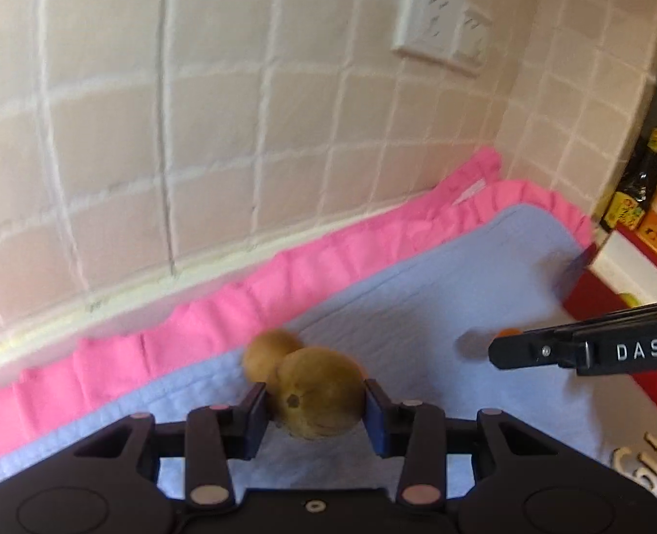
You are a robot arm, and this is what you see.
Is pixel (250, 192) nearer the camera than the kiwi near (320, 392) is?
No
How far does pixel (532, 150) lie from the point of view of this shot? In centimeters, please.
50 centimeters
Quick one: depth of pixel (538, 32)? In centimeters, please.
41 centimeters
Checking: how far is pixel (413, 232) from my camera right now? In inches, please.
16 inches
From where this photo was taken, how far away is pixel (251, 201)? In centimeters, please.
30 centimeters
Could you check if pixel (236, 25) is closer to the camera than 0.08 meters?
No
